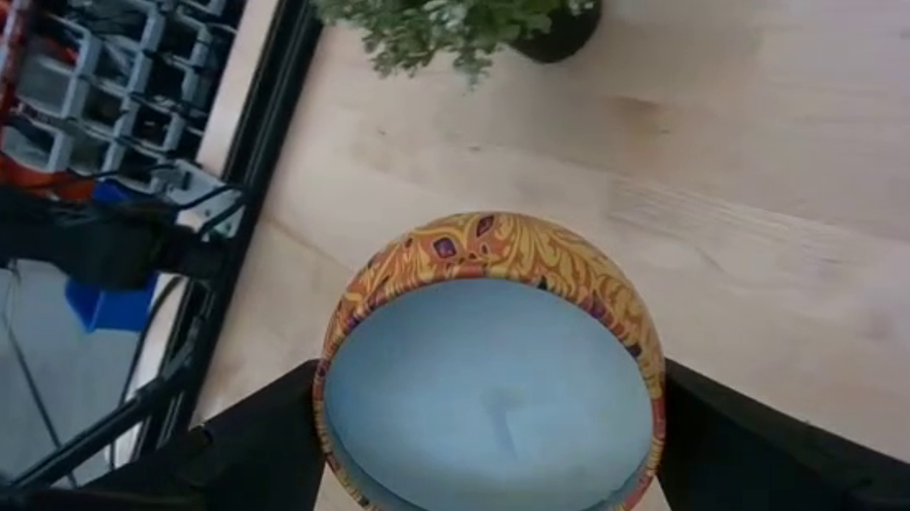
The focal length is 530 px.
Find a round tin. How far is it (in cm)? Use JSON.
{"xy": [491, 393], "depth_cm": 8.9}
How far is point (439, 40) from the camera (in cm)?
26.0
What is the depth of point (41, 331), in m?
3.40
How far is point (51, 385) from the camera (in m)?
3.13
